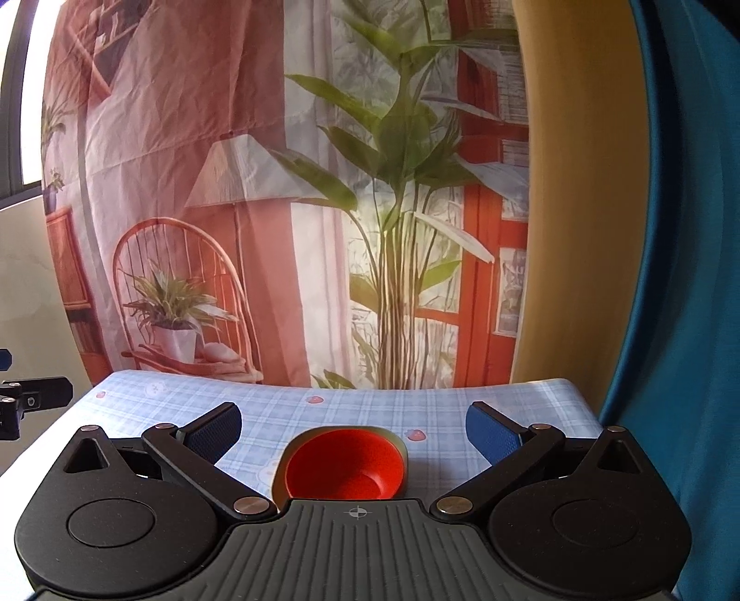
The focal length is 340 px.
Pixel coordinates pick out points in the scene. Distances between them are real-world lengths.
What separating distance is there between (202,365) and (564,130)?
2.870 feet

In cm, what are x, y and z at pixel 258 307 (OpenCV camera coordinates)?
(-19.0, -3.1, 66.2)

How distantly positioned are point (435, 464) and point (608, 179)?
55.2cm

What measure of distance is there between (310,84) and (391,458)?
556mm

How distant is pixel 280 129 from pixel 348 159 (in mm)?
129

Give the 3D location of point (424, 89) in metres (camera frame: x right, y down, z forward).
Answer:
(0.106, -0.357, 0.434)

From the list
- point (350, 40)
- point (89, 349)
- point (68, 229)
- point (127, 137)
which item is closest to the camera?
point (350, 40)

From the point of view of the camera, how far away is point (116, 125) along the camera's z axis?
55.0 cm

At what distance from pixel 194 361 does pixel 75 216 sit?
21.14 inches

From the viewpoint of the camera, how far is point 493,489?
61 millimetres

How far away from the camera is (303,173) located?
0.533m

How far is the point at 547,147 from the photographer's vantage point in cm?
43.7

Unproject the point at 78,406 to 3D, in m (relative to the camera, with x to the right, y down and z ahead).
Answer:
(-0.572, 0.172, 0.529)

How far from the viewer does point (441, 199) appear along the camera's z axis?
50.5cm

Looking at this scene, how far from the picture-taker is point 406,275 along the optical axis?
56.6 cm

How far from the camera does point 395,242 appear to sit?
54.9 centimetres

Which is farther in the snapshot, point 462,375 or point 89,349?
point 89,349

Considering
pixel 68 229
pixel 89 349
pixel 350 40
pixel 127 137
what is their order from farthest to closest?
pixel 89 349, pixel 68 229, pixel 127 137, pixel 350 40

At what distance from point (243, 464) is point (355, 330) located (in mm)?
315

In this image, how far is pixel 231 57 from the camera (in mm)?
461

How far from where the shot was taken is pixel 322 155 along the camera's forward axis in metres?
0.515

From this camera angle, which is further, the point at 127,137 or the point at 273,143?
the point at 127,137

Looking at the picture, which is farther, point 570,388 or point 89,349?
point 89,349
